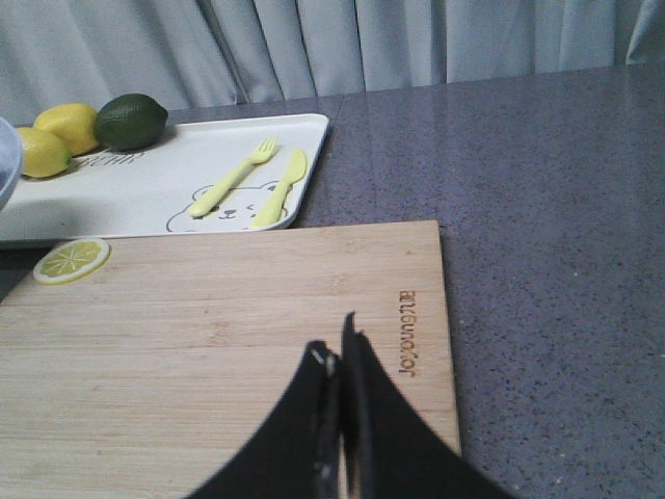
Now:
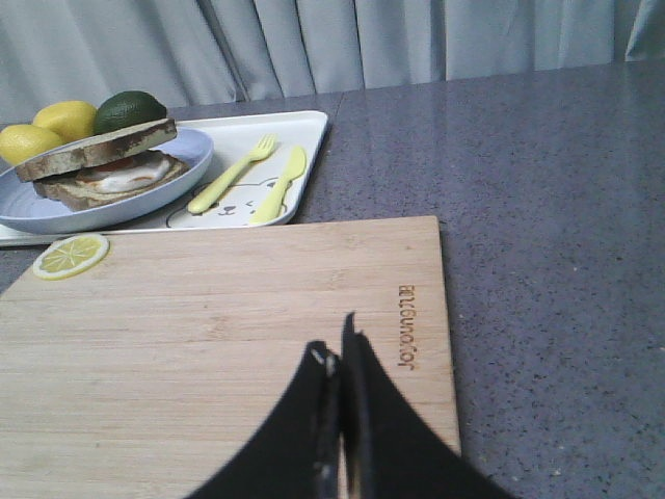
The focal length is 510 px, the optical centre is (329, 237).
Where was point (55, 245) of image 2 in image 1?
[56, 249]
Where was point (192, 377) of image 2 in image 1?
[193, 384]
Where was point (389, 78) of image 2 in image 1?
[389, 81]
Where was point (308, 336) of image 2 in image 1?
[308, 340]
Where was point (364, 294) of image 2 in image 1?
[364, 300]
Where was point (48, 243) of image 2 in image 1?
[49, 247]
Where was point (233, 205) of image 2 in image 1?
[233, 208]
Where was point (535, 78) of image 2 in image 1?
[536, 81]
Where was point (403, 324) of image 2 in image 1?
[404, 330]
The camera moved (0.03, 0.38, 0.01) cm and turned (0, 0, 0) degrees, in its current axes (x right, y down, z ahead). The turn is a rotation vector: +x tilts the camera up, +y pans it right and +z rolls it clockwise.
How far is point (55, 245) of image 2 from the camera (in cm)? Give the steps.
In image 1: (56, 249)
Lens distortion: small
Corrected for the turn = (56, 249) rotated by (0, 0, 0) degrees = (56, 249)
Parallax in y = 249 - 245 = 4 px, too small to triangulate
Depth ≈ 43.6 cm
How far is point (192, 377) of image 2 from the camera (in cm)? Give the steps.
In image 1: (193, 384)
Lens distortion: small
Corrected for the turn = (193, 384) rotated by (0, 0, 0) degrees = (193, 384)
Parallax in y = 384 - 377 = 7 px, too small to triangulate
Depth ≈ 29.4 cm
